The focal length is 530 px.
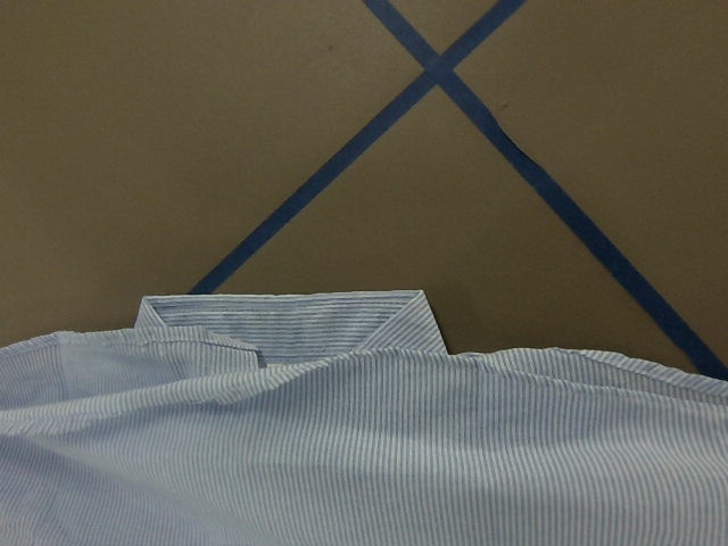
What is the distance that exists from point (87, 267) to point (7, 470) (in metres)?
0.13

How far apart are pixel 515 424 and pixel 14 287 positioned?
1.034 ft

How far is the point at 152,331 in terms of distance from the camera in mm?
293

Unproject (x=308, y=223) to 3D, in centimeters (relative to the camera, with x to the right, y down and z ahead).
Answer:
(-3.1, -2.6, 28.6)

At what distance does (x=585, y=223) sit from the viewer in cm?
25.0

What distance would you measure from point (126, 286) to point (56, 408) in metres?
0.08

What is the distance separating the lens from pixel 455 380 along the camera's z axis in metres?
0.26

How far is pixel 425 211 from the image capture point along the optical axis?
27.1 centimetres

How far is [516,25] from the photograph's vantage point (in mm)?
262

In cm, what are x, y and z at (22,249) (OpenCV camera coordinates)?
(-22.0, -1.4, 33.6)

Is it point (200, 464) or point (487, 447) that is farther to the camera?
point (200, 464)

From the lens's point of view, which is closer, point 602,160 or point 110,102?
point 602,160

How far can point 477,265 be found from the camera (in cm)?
26.3

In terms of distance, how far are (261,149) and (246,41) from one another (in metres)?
0.06

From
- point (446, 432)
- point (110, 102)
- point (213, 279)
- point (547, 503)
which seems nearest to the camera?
point (547, 503)

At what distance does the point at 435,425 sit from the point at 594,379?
0.08 m

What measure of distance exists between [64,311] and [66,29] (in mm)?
180

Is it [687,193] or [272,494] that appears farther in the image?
[272,494]

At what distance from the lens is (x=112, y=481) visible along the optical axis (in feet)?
0.98

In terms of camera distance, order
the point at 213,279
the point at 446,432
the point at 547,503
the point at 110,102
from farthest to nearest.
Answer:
the point at 110,102
the point at 213,279
the point at 446,432
the point at 547,503

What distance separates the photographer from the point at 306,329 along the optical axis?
277 mm

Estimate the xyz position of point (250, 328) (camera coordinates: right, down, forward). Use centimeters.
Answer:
(-6.2, 3.1, 28.4)

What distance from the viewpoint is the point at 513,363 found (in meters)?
0.25
